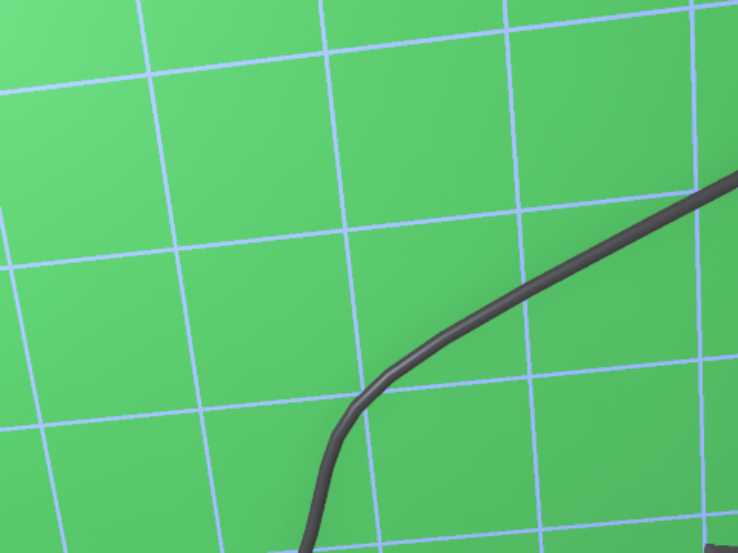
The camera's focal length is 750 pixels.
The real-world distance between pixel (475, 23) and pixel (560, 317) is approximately 7 cm.
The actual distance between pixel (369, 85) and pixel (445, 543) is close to 12 cm.
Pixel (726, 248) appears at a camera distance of 19 cm.
